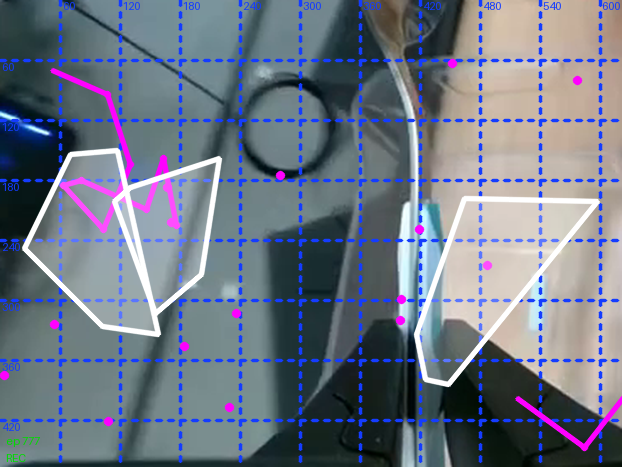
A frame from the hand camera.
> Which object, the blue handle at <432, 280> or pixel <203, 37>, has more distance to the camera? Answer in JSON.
{"estimate": "pixel <203, 37>"}
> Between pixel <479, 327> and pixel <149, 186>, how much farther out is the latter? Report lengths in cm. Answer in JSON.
{"estimate_cm": 164}
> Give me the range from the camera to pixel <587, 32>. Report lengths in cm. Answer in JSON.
{"estimate_cm": 38}
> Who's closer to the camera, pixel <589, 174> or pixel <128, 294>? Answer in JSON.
{"estimate": "pixel <589, 174>"}
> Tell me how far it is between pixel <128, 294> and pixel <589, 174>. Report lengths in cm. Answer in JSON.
{"estimate_cm": 176}
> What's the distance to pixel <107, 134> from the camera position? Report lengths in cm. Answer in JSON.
{"estimate_cm": 223}
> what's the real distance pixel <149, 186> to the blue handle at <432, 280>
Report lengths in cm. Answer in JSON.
{"estimate_cm": 201}
